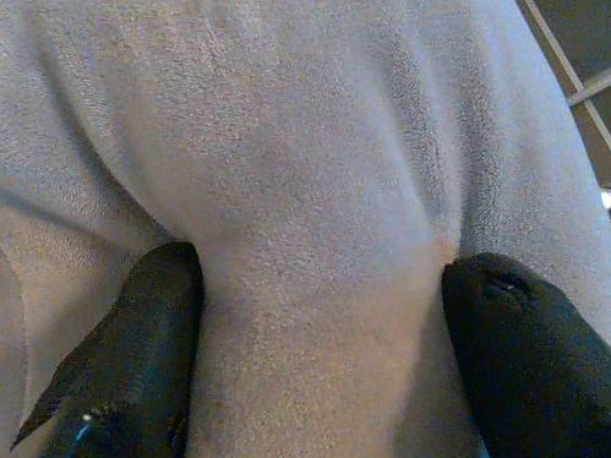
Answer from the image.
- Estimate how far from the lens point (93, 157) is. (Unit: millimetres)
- Roughly 88 millimetres.
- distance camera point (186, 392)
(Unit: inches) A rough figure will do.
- 3 inches from the camera.
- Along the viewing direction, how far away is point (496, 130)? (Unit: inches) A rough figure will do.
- The depth is 4 inches.
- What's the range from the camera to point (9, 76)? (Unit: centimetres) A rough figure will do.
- Somewhere near 8 centimetres.
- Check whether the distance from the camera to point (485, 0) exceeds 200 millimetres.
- nope
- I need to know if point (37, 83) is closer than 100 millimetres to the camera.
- yep
